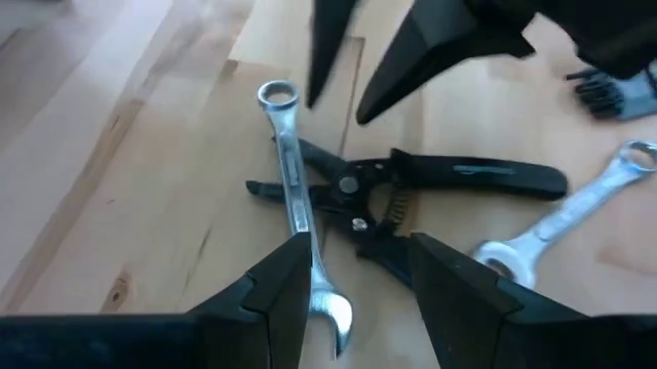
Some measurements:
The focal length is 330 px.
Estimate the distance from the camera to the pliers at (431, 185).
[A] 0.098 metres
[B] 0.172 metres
[B]
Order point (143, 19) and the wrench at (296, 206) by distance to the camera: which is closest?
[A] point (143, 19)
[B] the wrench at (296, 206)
[B]
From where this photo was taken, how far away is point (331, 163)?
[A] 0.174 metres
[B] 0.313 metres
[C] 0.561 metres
[A]
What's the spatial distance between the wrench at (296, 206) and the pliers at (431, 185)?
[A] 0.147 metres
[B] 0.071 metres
[B]
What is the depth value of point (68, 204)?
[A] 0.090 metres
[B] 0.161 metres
[B]
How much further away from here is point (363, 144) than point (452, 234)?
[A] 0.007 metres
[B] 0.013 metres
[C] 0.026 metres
[C]
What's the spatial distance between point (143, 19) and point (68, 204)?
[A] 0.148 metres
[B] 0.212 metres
[A]
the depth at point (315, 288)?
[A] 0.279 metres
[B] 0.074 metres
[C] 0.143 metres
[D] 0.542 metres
[C]
